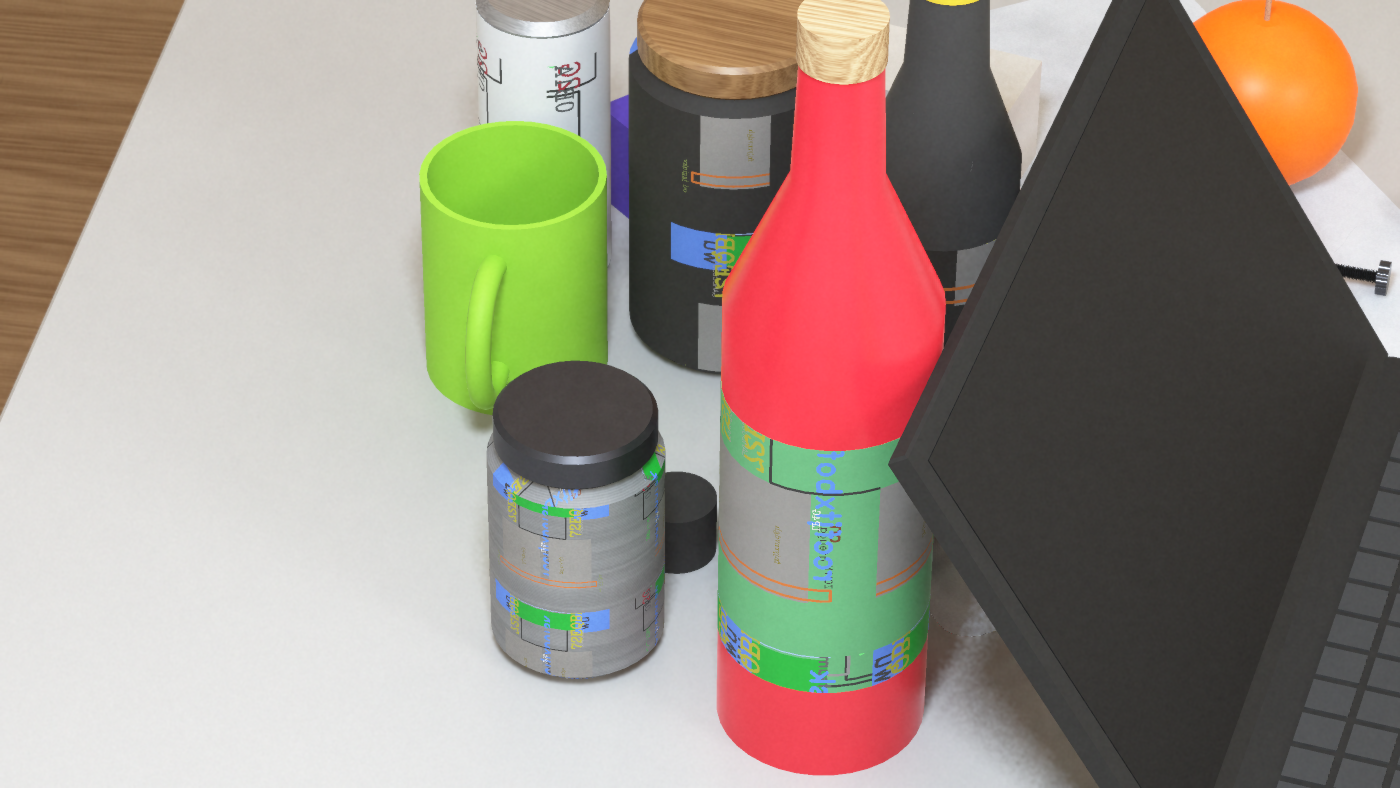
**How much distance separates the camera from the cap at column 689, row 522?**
1.66 meters

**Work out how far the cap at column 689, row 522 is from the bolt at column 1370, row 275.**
0.33 meters

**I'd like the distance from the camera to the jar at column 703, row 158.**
1.70 meters

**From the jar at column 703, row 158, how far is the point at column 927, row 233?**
0.11 meters

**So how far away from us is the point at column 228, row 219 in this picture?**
1.85 meters

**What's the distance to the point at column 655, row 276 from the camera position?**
1.75 meters

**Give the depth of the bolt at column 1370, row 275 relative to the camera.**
1.81 meters

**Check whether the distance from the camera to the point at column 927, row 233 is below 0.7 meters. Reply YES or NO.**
NO

